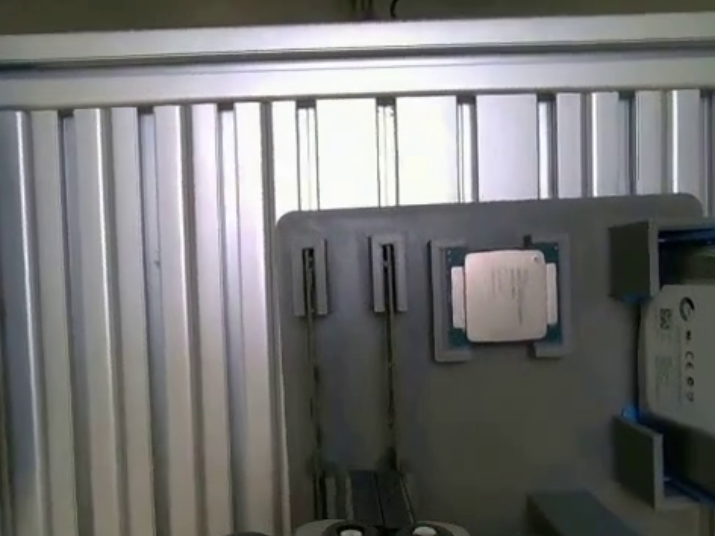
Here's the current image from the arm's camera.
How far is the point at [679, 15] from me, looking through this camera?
Roughly 30.4 centimetres.
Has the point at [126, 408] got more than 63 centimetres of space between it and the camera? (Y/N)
N.
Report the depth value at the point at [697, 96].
Roughly 30.8 centimetres.
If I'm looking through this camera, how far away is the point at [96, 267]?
Roughly 29.2 centimetres.
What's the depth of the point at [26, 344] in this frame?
Roughly 29.0 centimetres.
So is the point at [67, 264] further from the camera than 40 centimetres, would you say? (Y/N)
N.
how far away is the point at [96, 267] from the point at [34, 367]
Roughly 6.0 centimetres.
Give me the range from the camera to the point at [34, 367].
Roughly 28.9 centimetres.
